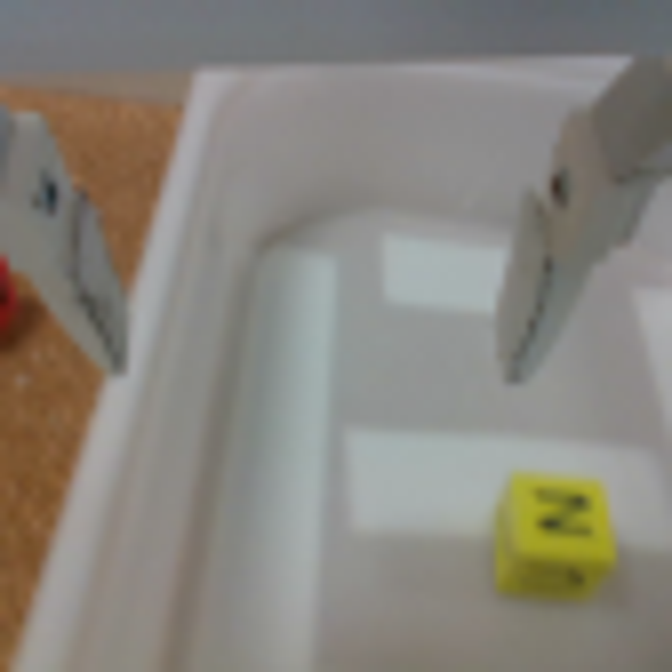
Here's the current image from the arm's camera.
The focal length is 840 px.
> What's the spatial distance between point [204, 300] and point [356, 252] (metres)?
0.111
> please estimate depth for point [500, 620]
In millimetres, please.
310
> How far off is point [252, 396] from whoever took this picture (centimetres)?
36.1
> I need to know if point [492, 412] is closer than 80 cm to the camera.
yes
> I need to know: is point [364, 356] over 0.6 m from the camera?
no
